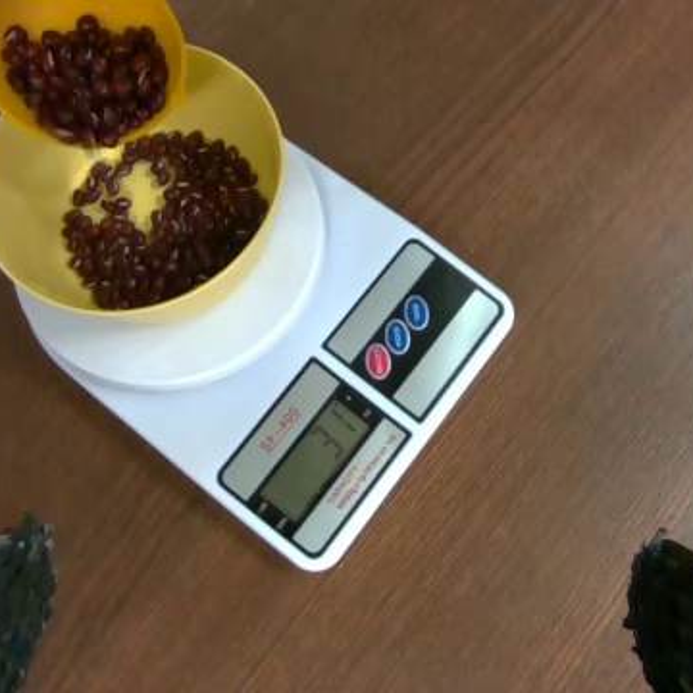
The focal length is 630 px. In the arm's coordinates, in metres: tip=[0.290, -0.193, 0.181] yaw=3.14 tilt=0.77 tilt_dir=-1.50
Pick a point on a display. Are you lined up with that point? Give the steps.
Display: at (335, 434)
Where the gripper would land if lowered straight down: (379, 554)
Gap right in the image ≈ -0.018 m
Gap up in the image ≈ 0.050 m
Image right, in the arm's axes = (cos(yaw), sin(yaw)) = (cos(3.14), sin(3.14)) = (-1.000, 0.002)
Image up, in the arm's axes = (-sin(yaw), cos(yaw)) = (-0.002, -1.000)
Move = gap right * image right + gap up * image up = -0.018 * (-1.000, 0.002) + 0.050 * (-0.002, -1.000) = (0.018, -0.050) m
Target = tip + move = (0.290, -0.193) + (0.018, -0.050) = (0.308, -0.243) m
Distance to move = sqrt(0.018^2 + (-0.050)^2) = 0.053 m
Lined up (within 0.02 m)? 0.053 >= 0.02, so no
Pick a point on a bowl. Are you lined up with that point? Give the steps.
Bowl: at (31, 170)
Where the gripper would land if lowered straight down: (379, 554)
Gap right in the image ≈ -0.143 m
Gap up in the image ≈ 0.153 m
Image right, in the arm's axes = (cos(yaw), sin(yaw)) = (cos(3.14), sin(3.14)) = (-1.000, 0.002)
Image up, in the arm's axes = (-sin(yaw), cos(yaw)) = (-0.002, -1.000)
Move = gap right * image right + gap up * image up = -0.143 * (-1.000, 0.002) + 0.153 * (-0.002, -1.000) = (0.143, -0.153) m
Target = tip + move = (0.290, -0.193) + (0.143, -0.153) = (0.433, -0.346) m
Distance to move = sqrt(0.143^2 + (-0.153)^2) = 0.209 m
Lined up (within 0.02 m)? 0.209 >= 0.02, so no
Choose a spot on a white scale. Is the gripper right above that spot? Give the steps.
White scale: at (287, 393)
Where the gripper would land if lowered straight down: (379, 554)
Gap right in the image ≈ -0.039 m
Gap up in the image ≈ 0.067 m
Image right, in the arm's axes = (cos(yaw), sin(yaw)) = (cos(3.14), sin(3.14)) = (-1.000, 0.002)
Image up, in the arm's axes = (-sin(yaw), cos(yaw)) = (-0.002, -1.000)
Move = gap right * image right + gap up * image up = -0.039 * (-1.000, 0.002) + 0.067 * (-0.002, -1.000) = (0.039, -0.067) m
Target = tip + move = (0.290, -0.193) + (0.039, -0.067) = (0.329, -0.260) m
Distance to move = sqrt(0.039^2 + (-0.067)^2) = 0.078 m
Lined up (within 0.02 m)? 0.078 >= 0.02, so no
